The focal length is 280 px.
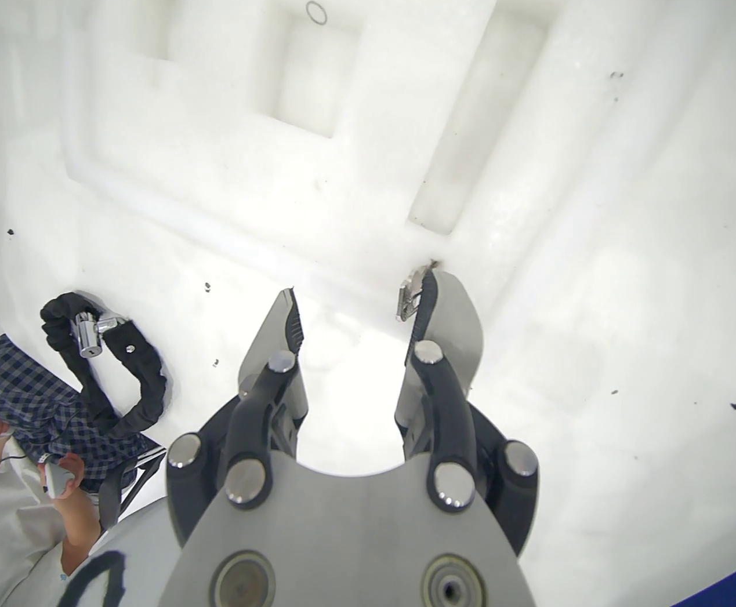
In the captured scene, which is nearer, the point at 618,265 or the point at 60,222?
the point at 618,265

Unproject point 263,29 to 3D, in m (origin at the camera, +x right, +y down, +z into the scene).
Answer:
(-0.052, -0.137, 0.123)

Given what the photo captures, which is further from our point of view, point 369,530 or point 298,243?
point 298,243

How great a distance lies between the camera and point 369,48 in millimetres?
115

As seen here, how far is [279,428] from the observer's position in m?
0.073

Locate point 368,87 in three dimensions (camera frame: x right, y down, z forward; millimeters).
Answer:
(0, -100, 121)

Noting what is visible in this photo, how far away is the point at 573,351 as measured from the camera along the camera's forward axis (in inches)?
6.75

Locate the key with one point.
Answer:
(409, 298)

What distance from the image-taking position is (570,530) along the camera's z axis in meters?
0.232

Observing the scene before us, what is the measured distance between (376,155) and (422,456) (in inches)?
5.04

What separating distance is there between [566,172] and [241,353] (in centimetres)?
26.8

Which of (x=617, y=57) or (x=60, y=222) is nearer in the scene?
(x=617, y=57)

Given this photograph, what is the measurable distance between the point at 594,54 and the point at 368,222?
0.380 ft

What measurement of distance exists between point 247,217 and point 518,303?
0.175m

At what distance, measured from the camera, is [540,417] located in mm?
196

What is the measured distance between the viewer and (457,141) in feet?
0.393

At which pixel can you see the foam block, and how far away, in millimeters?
(200, 170), 164 millimeters

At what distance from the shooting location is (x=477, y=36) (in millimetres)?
102

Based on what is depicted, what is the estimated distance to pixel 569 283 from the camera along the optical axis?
15.6cm
